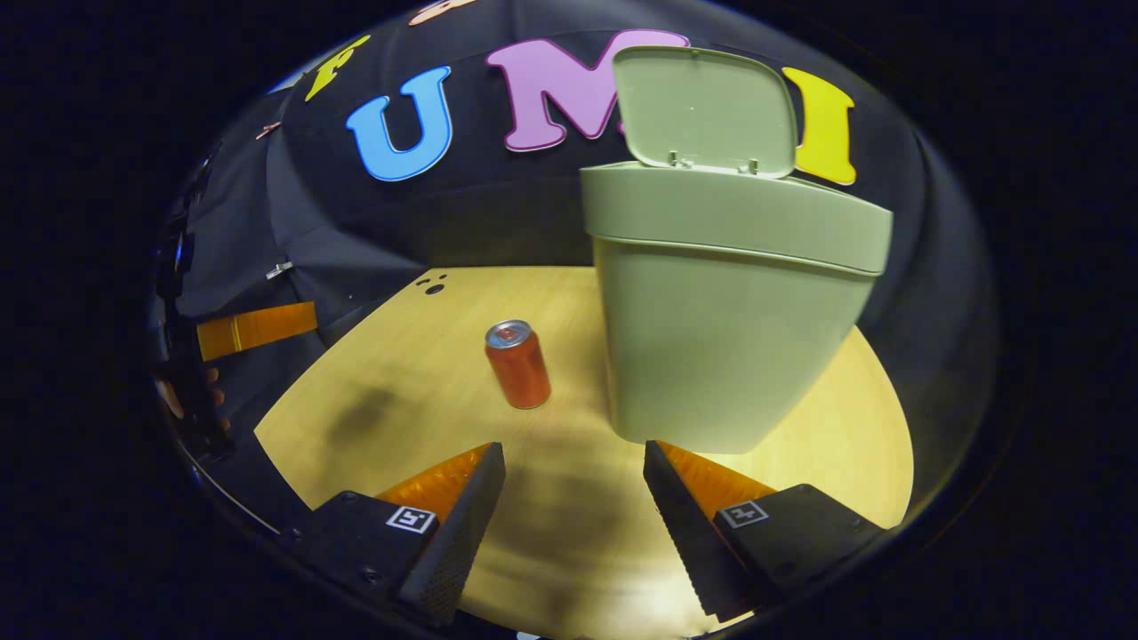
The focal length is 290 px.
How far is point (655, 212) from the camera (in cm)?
12.6
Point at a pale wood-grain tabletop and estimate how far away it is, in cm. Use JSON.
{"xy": [428, 392], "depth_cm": 39.0}
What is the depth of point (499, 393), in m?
0.376
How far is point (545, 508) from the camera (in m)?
0.230
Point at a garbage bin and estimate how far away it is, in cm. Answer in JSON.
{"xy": [712, 311], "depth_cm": 15.1}
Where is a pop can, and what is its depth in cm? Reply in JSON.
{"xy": [517, 364], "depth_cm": 30.0}
